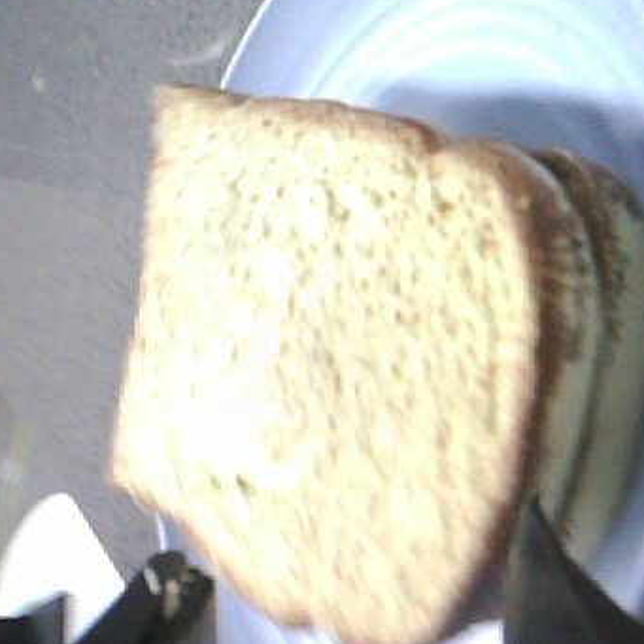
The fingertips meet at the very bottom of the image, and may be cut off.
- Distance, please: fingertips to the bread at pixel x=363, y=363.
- 7 centimetres.
